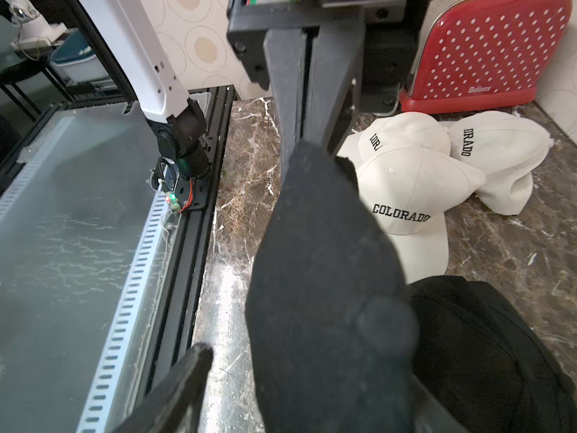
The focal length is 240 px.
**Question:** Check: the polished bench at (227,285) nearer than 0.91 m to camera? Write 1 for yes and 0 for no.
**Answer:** 1

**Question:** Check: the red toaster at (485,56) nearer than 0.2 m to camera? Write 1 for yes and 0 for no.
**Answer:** 0

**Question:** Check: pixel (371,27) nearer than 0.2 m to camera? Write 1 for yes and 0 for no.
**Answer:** 1

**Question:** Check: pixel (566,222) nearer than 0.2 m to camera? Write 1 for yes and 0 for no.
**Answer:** 0

